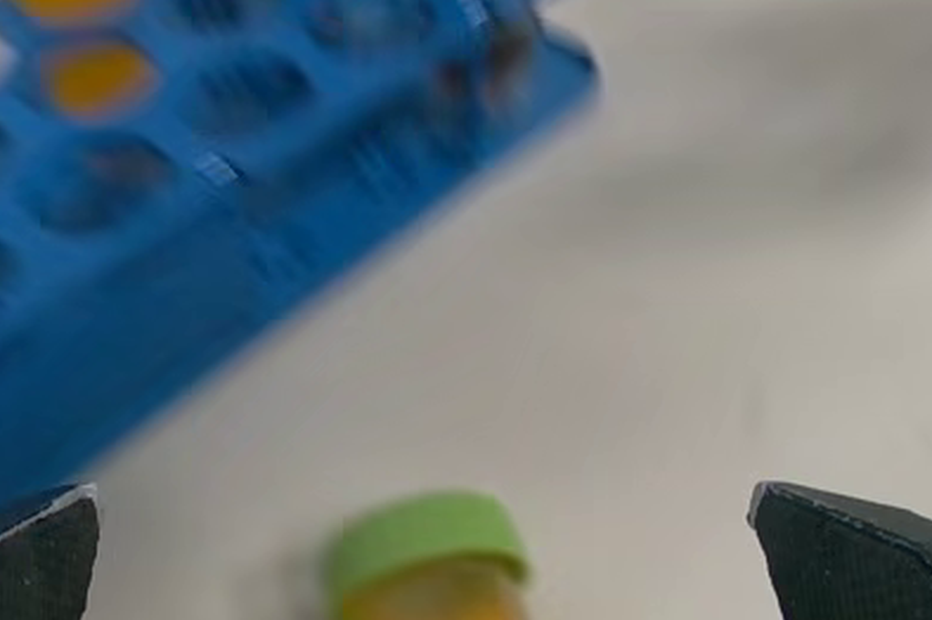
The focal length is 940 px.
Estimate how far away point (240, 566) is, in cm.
18.0
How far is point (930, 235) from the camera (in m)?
0.206
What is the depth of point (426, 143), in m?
0.229
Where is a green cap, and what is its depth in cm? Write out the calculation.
Location: (429, 538)
Edge pixels: (328, 562), (517, 530)
Size in pixels = sqrt((517 - 328)**2 + (562 - 530)**2) = 192 px
Physical size ~ 3.3 cm
Distance from the camera = focal length * physical size / size in pixels = 940 * 3.3 / 192 = 16.2 cm
